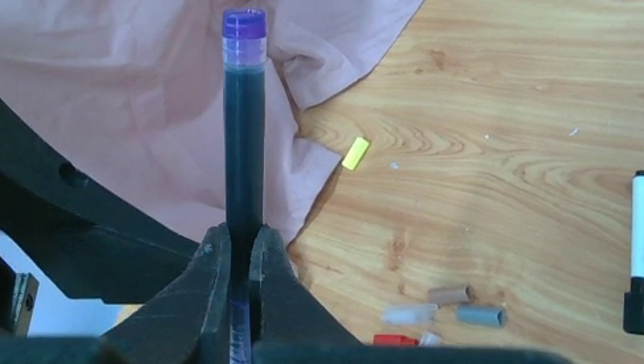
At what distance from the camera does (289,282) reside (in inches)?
4.13

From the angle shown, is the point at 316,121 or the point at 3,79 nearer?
the point at 3,79

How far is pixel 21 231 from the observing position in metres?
0.163

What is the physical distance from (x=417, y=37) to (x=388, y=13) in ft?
0.162

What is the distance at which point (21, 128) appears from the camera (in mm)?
151

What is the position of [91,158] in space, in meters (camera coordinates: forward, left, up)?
(0.475, 0.200, 0.020)

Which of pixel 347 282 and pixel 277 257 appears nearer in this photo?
pixel 277 257

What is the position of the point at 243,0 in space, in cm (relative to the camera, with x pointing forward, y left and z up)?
(60.5, 8.6, 19.6)

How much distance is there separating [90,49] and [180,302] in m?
0.394

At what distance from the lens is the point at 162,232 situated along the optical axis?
181 mm

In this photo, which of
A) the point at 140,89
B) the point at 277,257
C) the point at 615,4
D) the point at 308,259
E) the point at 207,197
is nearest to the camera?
the point at 277,257

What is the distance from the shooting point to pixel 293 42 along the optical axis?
58.0 centimetres

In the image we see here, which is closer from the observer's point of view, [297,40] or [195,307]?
[195,307]

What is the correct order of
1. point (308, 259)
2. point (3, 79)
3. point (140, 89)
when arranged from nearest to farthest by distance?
point (3, 79) → point (140, 89) → point (308, 259)

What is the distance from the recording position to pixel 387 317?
45.1 cm

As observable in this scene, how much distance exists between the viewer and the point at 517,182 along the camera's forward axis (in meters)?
0.437

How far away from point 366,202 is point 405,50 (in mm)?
156

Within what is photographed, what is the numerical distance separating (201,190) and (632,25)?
1.297 feet

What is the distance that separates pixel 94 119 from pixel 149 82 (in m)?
0.058

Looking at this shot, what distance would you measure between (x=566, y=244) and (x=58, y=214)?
1.128 feet

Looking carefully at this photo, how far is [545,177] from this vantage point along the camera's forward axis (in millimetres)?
427

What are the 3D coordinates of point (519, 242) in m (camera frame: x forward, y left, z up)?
(0.420, -0.140, -0.043)

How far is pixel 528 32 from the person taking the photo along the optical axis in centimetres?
48.2
